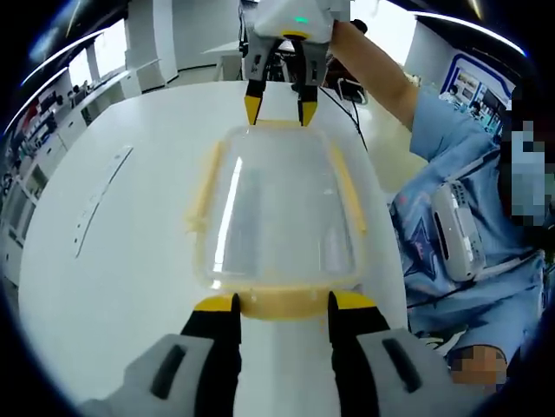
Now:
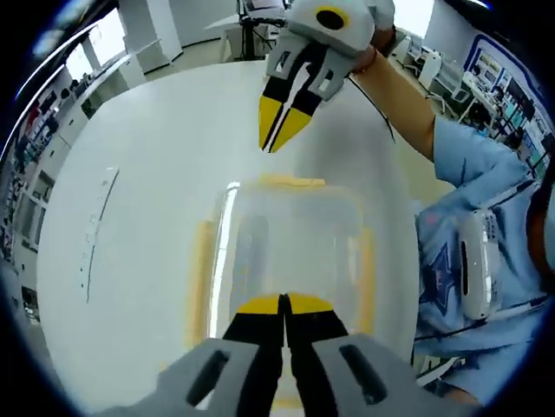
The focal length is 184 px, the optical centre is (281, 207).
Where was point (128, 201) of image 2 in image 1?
[141, 167]
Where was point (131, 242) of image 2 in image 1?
[140, 194]
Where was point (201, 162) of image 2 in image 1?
[209, 141]
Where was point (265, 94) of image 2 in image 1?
moved
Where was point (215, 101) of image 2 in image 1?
[219, 106]
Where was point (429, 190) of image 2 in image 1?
hidden
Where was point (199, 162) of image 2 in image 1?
[207, 140]
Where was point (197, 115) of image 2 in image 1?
[204, 114]
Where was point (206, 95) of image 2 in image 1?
[211, 102]
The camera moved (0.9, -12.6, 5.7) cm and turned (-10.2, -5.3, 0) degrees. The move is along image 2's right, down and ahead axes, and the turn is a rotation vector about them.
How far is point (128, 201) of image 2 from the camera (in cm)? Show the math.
Match in image 1: (141, 167)
Lens distortion: too large to triangulate
Depth by eye ≈ 24.4 cm
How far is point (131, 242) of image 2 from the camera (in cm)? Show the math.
Match in image 1: (140, 194)
Lens distortion: too large to triangulate
Depth by eye ≈ 21.4 cm
